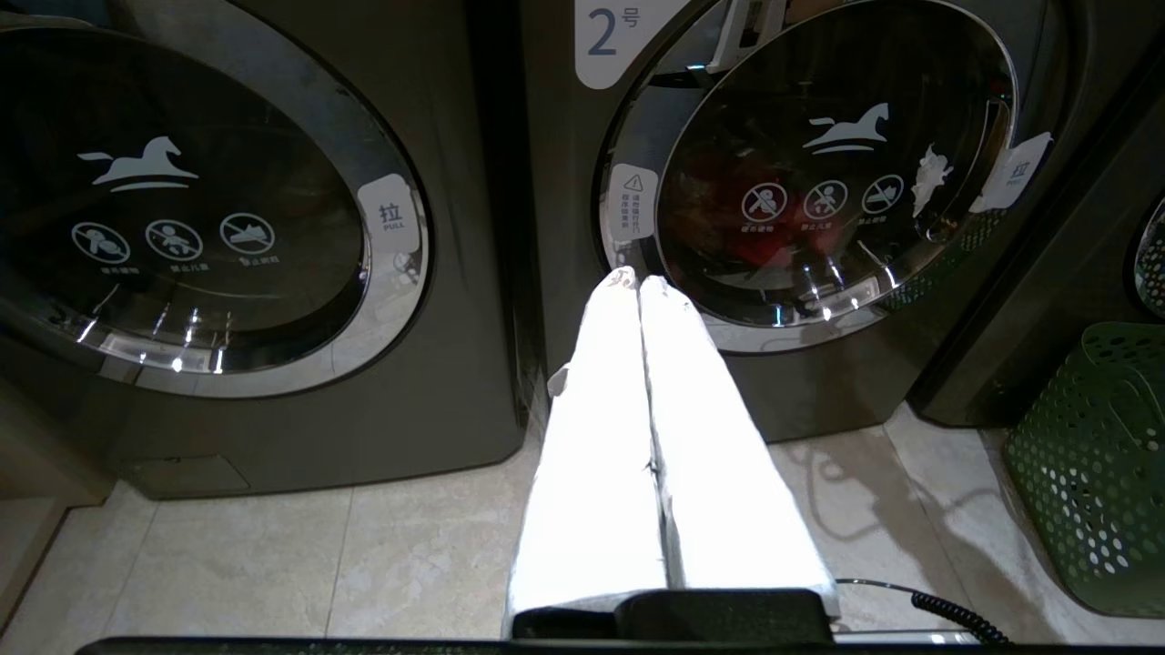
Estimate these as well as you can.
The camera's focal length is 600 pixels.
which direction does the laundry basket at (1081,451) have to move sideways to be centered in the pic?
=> Left
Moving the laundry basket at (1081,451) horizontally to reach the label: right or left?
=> Left
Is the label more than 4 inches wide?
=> No
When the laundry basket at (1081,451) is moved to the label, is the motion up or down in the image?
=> Up
